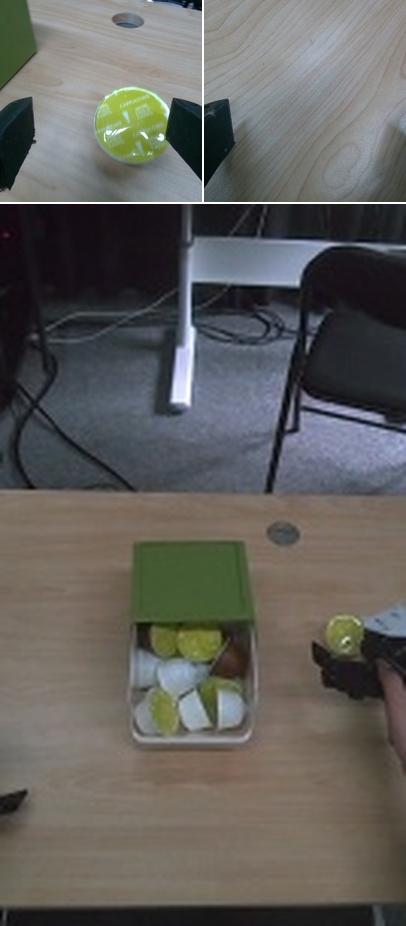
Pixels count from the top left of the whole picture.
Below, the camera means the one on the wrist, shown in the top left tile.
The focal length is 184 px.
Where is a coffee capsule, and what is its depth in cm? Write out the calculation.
Position in the image: (131, 124)
Edges: (130, 163), (133, 87)
Apparent span = √((133 − 130)² + (163 − 87)²) = 76 px
True span ≈ 5.4 cm
Distance from the camera = focal length × true span / apparent span = 184 × 5.4 / 76 = 13.1 cm
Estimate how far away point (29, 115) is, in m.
0.090
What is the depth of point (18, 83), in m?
0.195
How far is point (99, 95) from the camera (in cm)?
18.5
